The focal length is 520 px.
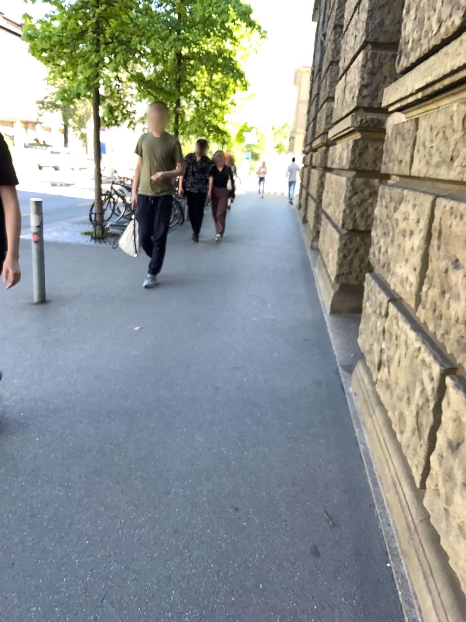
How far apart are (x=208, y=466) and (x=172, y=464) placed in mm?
167

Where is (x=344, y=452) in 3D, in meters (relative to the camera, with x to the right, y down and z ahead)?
(0.54, 0.70, 2.56)

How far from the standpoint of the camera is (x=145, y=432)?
2.65 metres

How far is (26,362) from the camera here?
11.4 feet

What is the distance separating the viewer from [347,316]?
4828 millimetres

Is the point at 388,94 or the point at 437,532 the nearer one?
the point at 437,532

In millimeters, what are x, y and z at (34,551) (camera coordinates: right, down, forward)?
(-701, 848, 1829)

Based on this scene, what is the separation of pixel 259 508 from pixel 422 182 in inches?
57.6

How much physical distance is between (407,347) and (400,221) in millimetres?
610

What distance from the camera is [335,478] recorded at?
235 cm

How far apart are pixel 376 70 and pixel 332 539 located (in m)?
3.61

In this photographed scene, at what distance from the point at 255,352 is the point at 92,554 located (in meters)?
2.17

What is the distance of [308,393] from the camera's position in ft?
10.5

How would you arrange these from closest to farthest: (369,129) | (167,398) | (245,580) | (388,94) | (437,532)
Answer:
(437,532) → (245,580) → (388,94) → (167,398) → (369,129)

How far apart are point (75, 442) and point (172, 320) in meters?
2.08

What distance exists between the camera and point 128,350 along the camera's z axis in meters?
3.78

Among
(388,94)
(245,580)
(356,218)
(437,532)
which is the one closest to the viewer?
(437,532)

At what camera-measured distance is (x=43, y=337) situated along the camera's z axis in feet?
12.9

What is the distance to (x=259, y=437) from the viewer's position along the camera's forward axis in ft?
8.76

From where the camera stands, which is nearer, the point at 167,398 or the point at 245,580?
the point at 245,580

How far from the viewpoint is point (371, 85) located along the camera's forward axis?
428 centimetres

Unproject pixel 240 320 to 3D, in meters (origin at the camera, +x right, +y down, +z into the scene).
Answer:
(0.05, 0.10, 4.57)

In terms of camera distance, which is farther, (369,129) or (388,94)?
(369,129)
